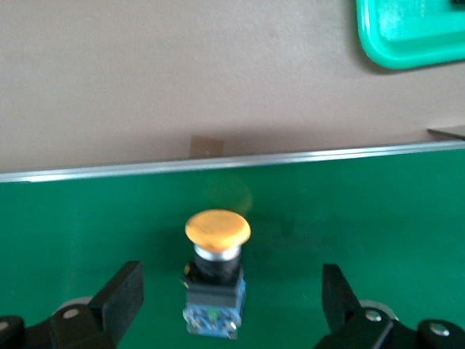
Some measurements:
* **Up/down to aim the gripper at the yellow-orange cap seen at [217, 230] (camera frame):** up
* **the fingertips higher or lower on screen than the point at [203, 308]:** higher
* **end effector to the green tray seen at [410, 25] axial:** 9cm
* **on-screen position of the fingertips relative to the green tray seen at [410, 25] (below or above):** below
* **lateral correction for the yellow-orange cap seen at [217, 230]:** left
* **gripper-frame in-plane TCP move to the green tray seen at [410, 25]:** 13cm right / 15cm up
